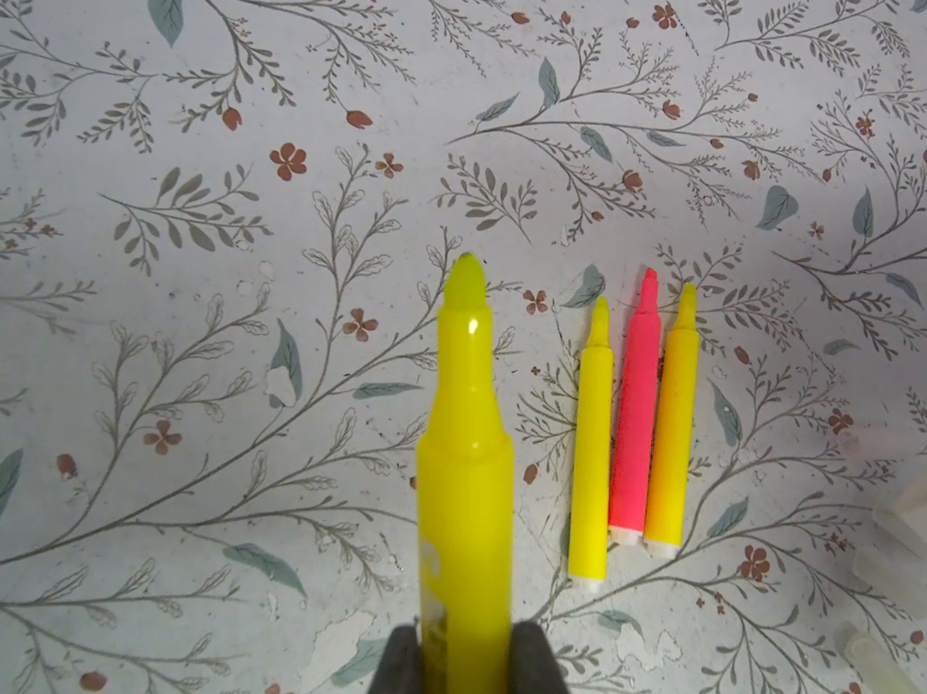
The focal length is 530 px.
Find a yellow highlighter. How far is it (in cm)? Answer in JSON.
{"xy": [465, 453], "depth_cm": 7.5}
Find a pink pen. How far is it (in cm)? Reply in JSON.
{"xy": [644, 335], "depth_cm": 25.1}
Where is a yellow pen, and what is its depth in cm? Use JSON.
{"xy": [597, 365], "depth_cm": 24.1}
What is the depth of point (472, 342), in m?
0.075
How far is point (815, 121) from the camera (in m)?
0.323
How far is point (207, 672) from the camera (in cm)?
19.3
